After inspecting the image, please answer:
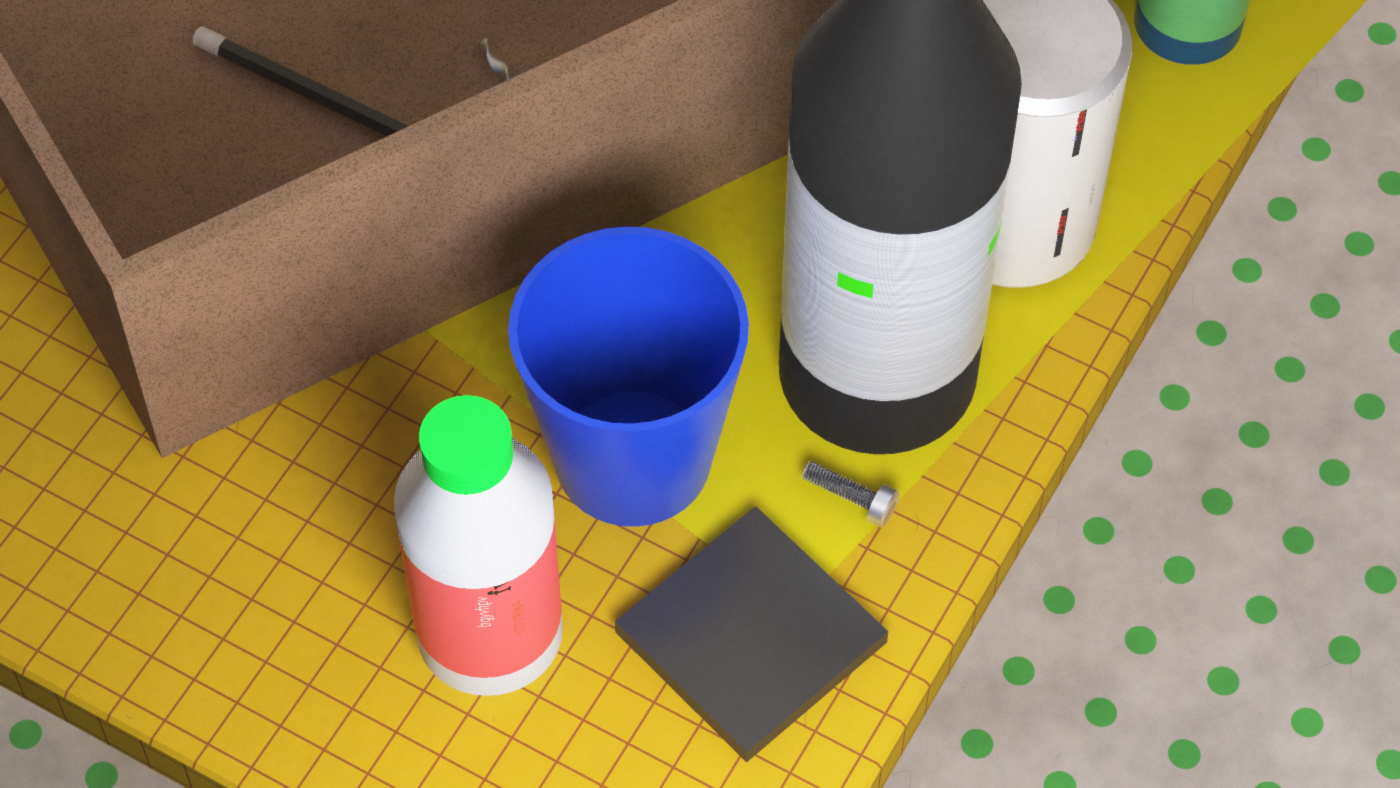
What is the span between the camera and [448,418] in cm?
102.7

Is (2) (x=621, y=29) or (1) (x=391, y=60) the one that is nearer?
(2) (x=621, y=29)

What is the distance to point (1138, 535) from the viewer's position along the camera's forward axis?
1.99 metres

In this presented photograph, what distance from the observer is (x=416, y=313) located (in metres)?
1.20

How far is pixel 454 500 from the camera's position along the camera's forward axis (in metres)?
1.03

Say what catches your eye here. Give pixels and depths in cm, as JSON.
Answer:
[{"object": "tile", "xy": [751, 633], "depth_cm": 113.5}, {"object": "cup", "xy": [630, 364], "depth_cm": 118.0}]

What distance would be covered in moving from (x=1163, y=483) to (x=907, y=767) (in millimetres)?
259

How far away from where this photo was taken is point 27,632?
114.5 centimetres

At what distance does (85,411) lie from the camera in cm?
119.2

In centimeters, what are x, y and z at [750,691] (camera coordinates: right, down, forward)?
(1.8, 10.6, 112.3)

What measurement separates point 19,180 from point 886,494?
1.140 ft

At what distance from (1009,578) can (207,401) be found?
2.929 ft

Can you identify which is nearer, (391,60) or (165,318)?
(165,318)

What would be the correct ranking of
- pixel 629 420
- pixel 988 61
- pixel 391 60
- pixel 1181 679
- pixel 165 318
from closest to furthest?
1. pixel 988 61
2. pixel 165 318
3. pixel 629 420
4. pixel 391 60
5. pixel 1181 679

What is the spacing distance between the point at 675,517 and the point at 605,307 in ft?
0.27

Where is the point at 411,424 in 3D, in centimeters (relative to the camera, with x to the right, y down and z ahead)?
(-10.9, 1.2, 119.0)

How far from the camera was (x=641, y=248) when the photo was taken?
3.700ft

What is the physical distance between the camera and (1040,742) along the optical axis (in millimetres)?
1913
